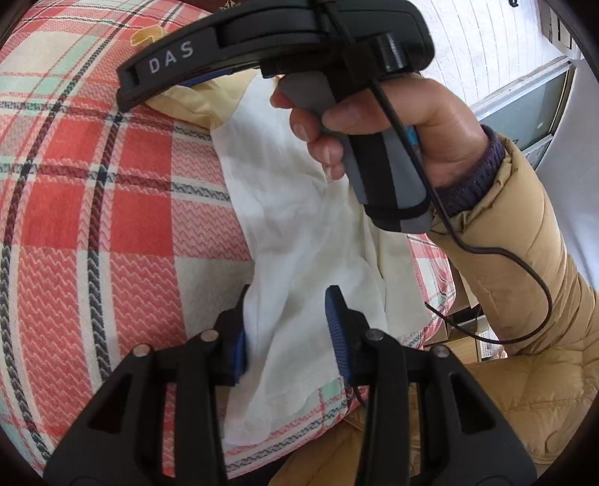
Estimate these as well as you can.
how far is pixel (127, 273) from pixel (431, 152) in real life
(Unit: metres) No need to be exact. -> 0.16 m
Which of pixel (167, 101) or pixel (124, 325) is the shorter distance from the camera? -> Pixel (124, 325)
Checking: how far is pixel (268, 132) from my camera right now, in metres? No need to be exact. -> 0.19 m
What's nearer the camera in this picture, pixel (314, 208) or pixel (431, 152)? -> Pixel (431, 152)
Distance of pixel (127, 273) from the lens, in metres? No need to be exact. -> 0.08 m
Depth estimate for pixel (99, 286), please. (Unit: metres) No need to be exact. -> 0.07 m
